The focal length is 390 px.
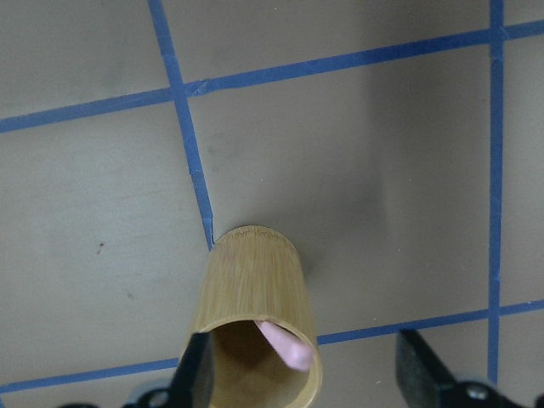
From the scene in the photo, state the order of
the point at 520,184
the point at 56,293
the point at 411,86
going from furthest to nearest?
the point at 56,293, the point at 520,184, the point at 411,86

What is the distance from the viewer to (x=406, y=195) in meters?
0.323

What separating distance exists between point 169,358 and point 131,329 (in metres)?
0.046

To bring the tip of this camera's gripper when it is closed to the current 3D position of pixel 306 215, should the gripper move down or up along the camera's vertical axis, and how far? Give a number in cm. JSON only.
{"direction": "up", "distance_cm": 4.8}

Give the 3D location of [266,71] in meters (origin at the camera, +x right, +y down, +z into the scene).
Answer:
(-0.008, -0.096, 0.290)

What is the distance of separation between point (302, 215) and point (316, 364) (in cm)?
13.5

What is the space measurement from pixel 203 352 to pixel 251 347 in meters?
0.173

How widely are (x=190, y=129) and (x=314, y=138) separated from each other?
3.78 inches

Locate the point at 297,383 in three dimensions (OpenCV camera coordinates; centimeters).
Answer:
(1.2, 11.2, 24.1)

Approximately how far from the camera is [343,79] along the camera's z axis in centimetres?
29.3

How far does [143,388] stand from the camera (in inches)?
15.00

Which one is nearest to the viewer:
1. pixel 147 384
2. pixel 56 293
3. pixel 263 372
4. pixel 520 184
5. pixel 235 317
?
pixel 235 317

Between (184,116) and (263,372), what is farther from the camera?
(184,116)

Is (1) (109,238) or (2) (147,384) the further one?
(2) (147,384)

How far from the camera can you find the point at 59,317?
1.158ft

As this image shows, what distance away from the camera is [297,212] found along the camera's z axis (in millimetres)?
326

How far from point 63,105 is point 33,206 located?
8.8 cm

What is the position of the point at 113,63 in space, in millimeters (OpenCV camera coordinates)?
(-119, -101, 285)

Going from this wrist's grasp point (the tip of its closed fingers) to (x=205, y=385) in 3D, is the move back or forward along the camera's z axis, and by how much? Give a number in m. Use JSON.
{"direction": "back", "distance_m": 0.029}

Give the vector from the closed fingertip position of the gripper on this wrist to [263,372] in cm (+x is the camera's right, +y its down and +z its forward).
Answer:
(-2.0, 5.8, 11.2)

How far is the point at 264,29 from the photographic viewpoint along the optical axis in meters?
0.280

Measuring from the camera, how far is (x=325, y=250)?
33.8cm

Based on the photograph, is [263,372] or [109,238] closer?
[263,372]

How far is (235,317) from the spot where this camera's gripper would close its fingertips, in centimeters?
5.8

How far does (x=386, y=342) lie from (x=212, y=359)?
27.0 centimetres

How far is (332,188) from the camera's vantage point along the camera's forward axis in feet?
1.049

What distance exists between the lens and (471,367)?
382 mm
